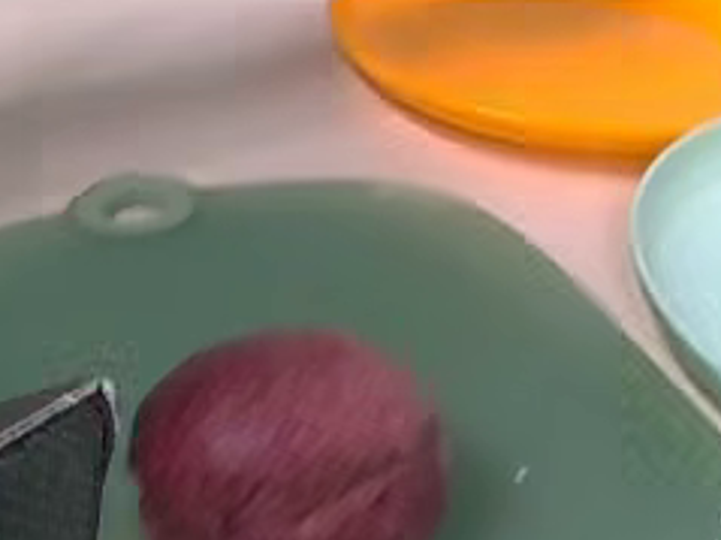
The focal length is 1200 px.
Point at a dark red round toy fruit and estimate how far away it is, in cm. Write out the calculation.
Position in the image: (291, 463)
Opposite edges: (137, 473), (444, 473)
Span in the image = 444 - 137 = 307 px
Real span ~ 5.9 cm
Distance from the camera = focal length * real span / span in the image = 1200 * 5.9 / 307 = 23.1 cm
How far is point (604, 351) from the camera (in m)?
0.313
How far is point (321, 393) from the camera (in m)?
0.217
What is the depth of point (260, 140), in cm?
40.0
